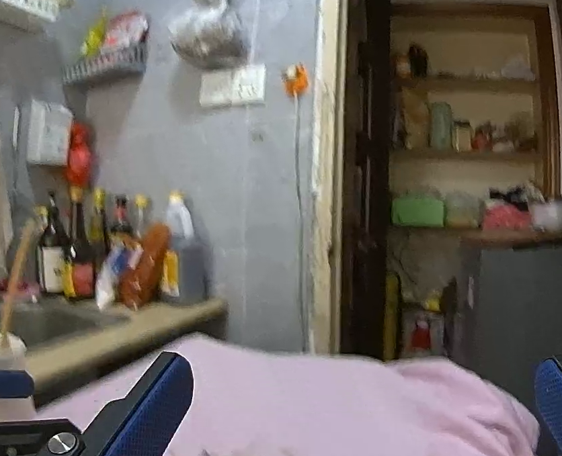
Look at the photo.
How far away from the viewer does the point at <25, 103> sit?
Roughly 94.4 centimeters.
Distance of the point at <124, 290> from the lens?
Roughly 89.4 centimeters.
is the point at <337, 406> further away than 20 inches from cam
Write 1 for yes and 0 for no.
0
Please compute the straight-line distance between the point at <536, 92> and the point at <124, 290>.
Roughly 205.0 centimeters.
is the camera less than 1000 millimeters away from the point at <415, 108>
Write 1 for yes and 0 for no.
0
